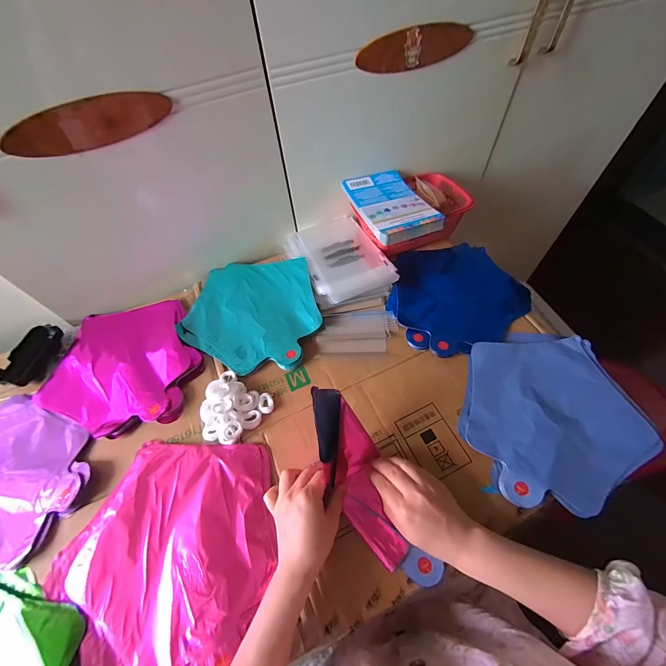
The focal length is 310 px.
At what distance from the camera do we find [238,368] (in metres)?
0.490

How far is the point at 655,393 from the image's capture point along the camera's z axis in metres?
0.653

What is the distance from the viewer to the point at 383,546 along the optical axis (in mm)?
367

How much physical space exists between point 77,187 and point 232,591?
60.6 centimetres

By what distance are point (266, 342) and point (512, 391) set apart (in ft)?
1.261

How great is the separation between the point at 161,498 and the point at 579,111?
4.622ft

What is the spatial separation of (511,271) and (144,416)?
5.148ft

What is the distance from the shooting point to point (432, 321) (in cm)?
51.9

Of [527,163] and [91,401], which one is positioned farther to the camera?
[527,163]

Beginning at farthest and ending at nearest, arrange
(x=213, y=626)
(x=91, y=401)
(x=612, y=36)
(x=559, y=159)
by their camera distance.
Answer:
1. (x=559, y=159)
2. (x=612, y=36)
3. (x=91, y=401)
4. (x=213, y=626)

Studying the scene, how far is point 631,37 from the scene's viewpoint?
2.477ft

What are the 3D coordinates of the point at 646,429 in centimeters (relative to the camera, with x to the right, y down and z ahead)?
(43.1, 13.3, 41.7)

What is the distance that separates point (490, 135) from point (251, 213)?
53.6 cm

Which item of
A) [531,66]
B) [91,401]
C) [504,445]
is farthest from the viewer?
[531,66]

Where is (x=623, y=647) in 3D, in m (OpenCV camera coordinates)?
(0.253, 0.274, 0.263)

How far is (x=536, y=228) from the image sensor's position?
127.6cm

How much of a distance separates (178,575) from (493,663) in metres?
0.329

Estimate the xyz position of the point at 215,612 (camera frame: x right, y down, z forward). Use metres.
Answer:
(-0.125, 0.299, 0.331)

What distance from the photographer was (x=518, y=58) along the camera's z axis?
539 millimetres

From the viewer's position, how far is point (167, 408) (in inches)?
18.25

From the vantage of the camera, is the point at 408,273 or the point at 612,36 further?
the point at 612,36

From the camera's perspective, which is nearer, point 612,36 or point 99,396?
point 99,396

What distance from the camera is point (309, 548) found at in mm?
318
